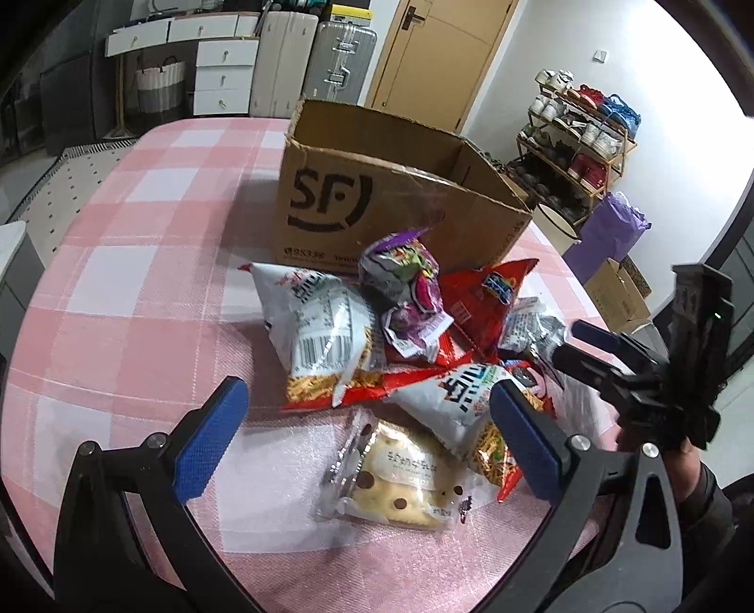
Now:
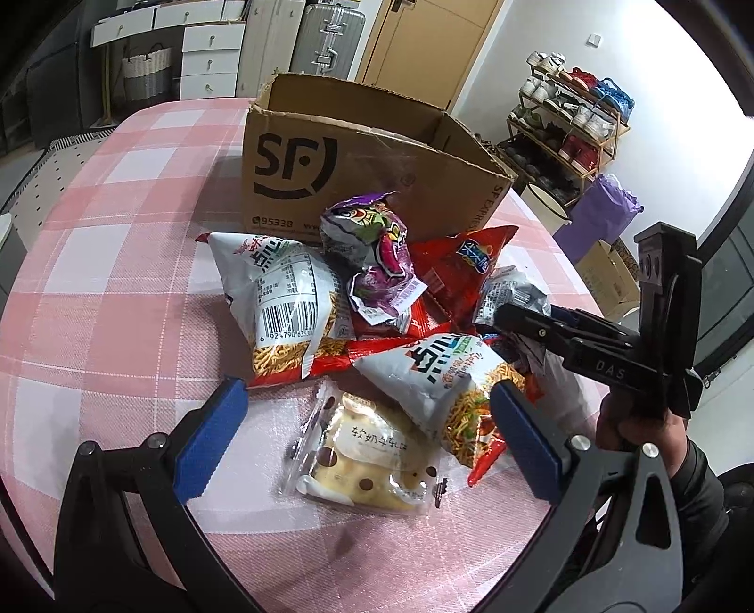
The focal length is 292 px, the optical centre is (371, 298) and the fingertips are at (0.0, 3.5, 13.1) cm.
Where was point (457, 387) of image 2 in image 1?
[487, 414]
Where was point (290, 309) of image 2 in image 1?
[326, 342]
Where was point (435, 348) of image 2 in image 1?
[465, 379]
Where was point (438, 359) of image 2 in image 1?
[468, 389]
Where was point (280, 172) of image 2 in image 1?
[315, 206]
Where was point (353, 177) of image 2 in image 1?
[386, 213]
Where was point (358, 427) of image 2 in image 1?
[393, 452]
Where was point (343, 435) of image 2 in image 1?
[379, 459]
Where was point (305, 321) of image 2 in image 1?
[339, 354]
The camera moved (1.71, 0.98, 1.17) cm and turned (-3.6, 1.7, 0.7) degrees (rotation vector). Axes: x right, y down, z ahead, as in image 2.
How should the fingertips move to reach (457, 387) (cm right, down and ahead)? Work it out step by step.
Match in image 1: (487, 414)
Lens distortion: too large to triangulate
Estimated depth ≈ 14.0 cm
Right of the camera ≈ 4.4 cm
Down from the camera ≈ 4.5 cm
Offset = (right, down, depth) - fingertips = (4.4, 4.5, 14.0) - (0.0, 3.5, 13.1) = (4.4, 1.0, 0.9) cm
Would closing now pinch that exact spot? maybe
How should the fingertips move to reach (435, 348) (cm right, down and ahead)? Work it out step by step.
Match in image 1: (465, 379)
Lens distortion: too large to triangulate
Estimated depth ≈ 16.2 cm
Right of the camera ≈ 3.7 cm
Down from the camera ≈ 2.9 cm
Offset = (right, down, depth) - fingertips = (3.7, 2.9, 16.2) - (0.0, 3.5, 13.1) = (3.7, -0.6, 3.1) cm
Would closing now pinch that exact spot? no
